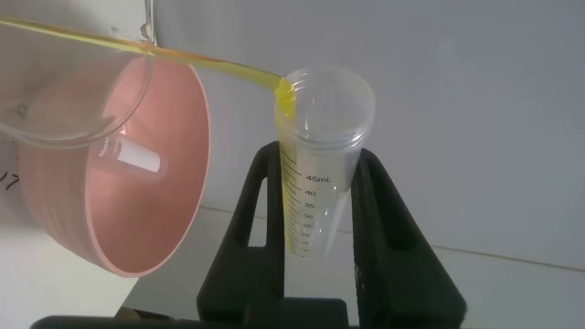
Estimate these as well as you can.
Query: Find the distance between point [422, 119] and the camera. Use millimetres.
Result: Approx. 308 mm.
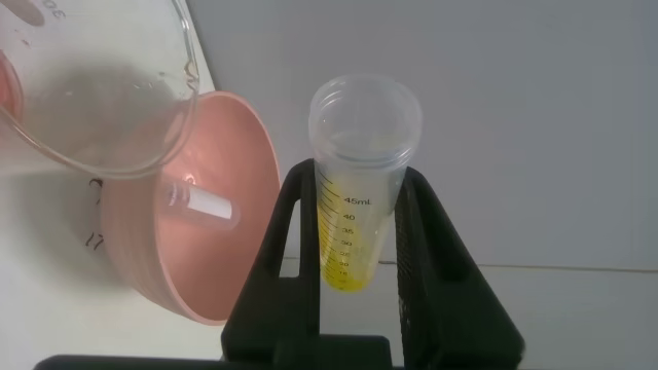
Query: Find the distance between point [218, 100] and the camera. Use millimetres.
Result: Approx. 218 mm.
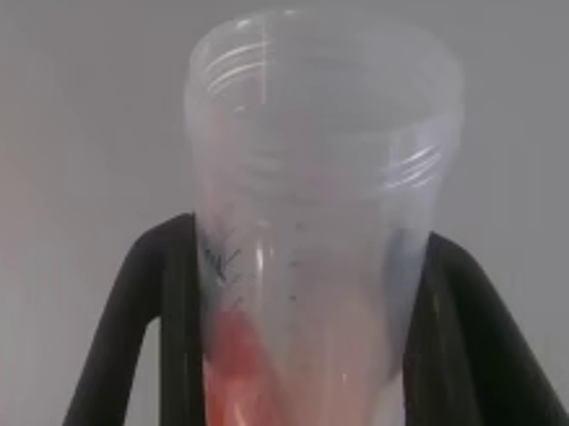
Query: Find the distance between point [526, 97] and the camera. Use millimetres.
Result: Approx. 314 mm.
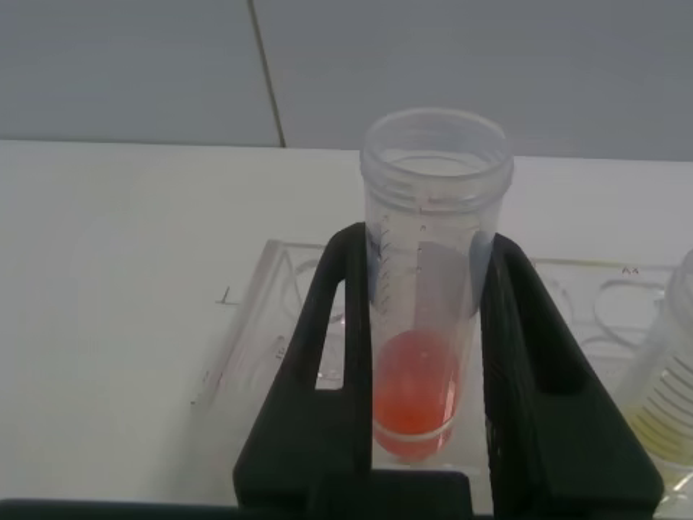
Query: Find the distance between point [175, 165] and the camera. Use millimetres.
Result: Approx. 377 mm.
